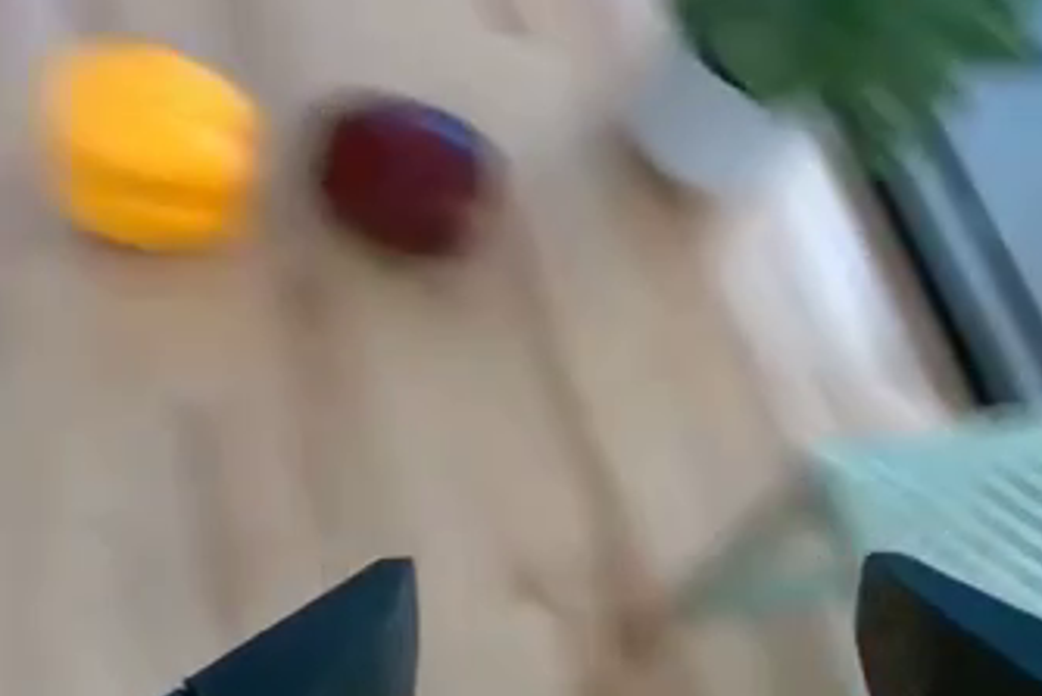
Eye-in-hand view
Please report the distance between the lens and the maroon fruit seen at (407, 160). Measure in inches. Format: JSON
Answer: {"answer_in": 17.2}
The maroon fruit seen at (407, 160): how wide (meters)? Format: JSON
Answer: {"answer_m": 0.073}
